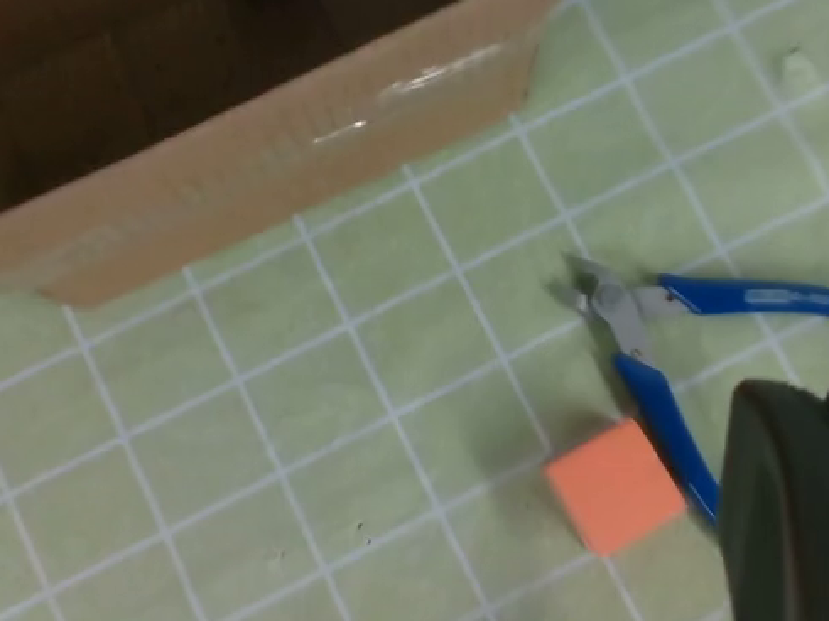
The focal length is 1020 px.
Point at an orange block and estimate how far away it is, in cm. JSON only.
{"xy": [615, 486], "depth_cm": 35.7}
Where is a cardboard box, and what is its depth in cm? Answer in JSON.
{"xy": [164, 37], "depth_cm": 42.2}
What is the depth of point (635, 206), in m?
0.408
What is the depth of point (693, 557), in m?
0.384
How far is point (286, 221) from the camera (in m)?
0.412
